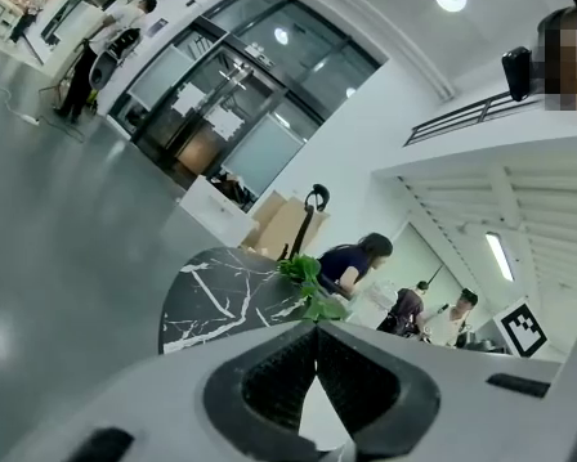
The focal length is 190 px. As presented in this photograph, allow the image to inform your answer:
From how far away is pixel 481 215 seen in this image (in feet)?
6.759

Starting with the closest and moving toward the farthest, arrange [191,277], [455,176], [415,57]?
[191,277], [455,176], [415,57]

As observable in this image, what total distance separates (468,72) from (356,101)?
226.1cm

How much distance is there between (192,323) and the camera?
0.683ft

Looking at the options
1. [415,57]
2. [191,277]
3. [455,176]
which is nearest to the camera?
[191,277]

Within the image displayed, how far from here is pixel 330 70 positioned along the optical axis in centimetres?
310.3

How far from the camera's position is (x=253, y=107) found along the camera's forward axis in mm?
3128

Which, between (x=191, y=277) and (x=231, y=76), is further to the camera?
(x=231, y=76)

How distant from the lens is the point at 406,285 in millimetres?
3700

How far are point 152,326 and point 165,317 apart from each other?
107.2 cm

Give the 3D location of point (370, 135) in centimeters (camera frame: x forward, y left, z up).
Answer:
(300.8, -140.5, 168.9)

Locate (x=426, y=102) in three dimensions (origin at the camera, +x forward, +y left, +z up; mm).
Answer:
(2920, -2759, 2666)

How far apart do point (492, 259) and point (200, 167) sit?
5731mm

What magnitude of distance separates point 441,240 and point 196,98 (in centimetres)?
564.7

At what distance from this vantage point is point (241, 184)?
9.977 ft

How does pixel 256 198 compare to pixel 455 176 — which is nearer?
pixel 455 176

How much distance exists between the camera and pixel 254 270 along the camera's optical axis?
1.582 feet

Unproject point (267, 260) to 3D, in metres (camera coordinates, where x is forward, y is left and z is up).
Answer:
(0.638, 0.070, -0.097)

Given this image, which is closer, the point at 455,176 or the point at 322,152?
the point at 455,176

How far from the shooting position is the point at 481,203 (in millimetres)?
1913

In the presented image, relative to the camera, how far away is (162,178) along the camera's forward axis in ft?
9.722

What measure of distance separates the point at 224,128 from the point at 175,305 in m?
3.646

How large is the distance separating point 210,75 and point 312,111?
2.027 metres
